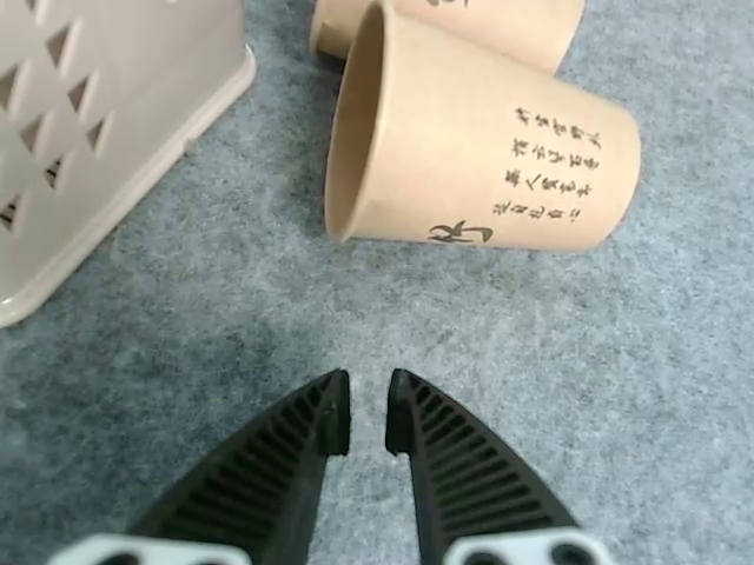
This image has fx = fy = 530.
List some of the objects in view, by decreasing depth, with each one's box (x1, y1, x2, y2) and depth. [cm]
beige paper cup: [310, 0, 584, 74], 18.9 cm
white plastic basket: [0, 0, 256, 327], 14.2 cm
beige paper cup: [325, 4, 641, 250], 13.9 cm

